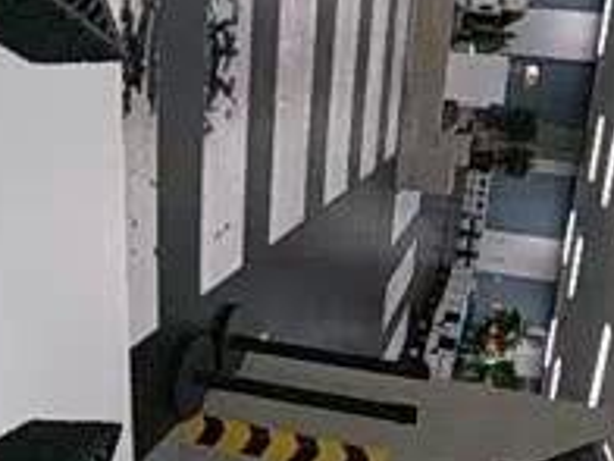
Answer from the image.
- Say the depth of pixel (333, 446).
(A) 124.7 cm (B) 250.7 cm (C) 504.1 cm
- (B) 250.7 cm
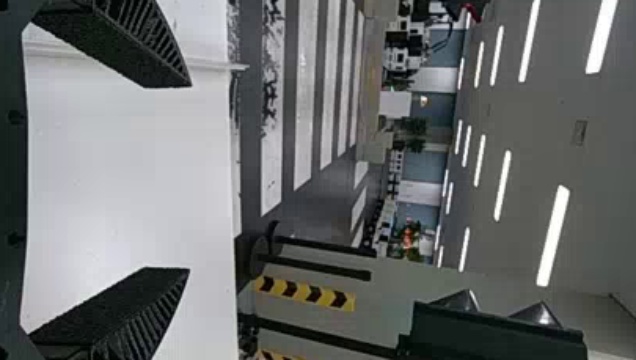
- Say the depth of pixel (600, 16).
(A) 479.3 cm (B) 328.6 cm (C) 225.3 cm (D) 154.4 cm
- (B) 328.6 cm
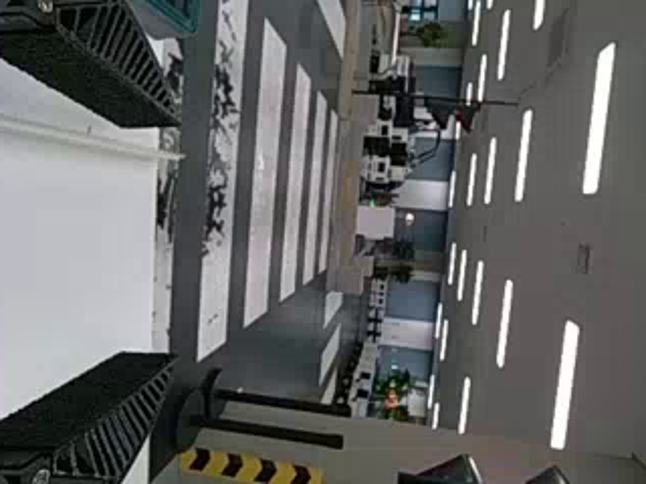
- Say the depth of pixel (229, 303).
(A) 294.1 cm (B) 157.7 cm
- (A) 294.1 cm
